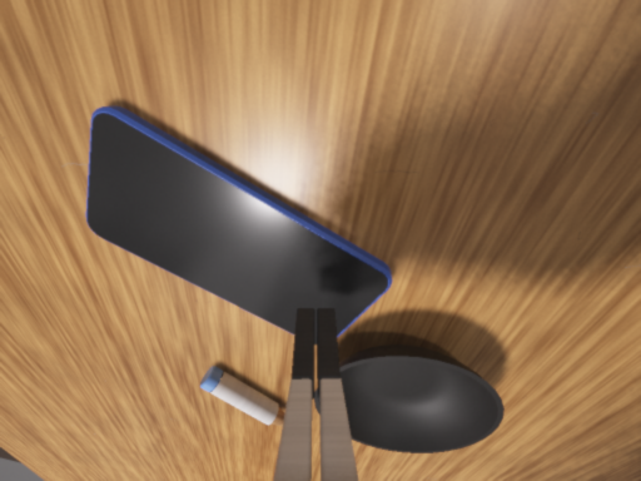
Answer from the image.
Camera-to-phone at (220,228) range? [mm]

125

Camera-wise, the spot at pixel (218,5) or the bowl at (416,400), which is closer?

spot at pixel (218,5)

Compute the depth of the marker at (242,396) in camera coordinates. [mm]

201

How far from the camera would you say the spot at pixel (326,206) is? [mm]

120

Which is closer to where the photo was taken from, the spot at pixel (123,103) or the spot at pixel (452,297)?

spot at pixel (123,103)

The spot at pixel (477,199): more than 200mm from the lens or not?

No

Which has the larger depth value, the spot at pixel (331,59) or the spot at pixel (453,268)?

spot at pixel (453,268)

